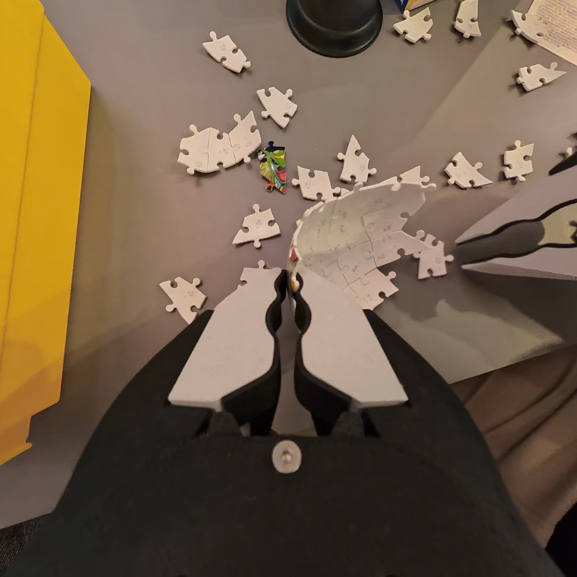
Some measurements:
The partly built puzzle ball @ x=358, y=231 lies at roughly 18.3 centimeters from the camera.
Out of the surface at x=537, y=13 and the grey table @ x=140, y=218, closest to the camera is the grey table @ x=140, y=218.
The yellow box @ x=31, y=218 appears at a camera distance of 15.5 centimeters.
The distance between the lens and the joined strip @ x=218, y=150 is 20.9 centimeters.
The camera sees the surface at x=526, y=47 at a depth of 23.6 centimeters.
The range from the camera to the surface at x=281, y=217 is 20.8 centimeters.
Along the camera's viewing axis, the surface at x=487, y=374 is 25.5 centimeters out.
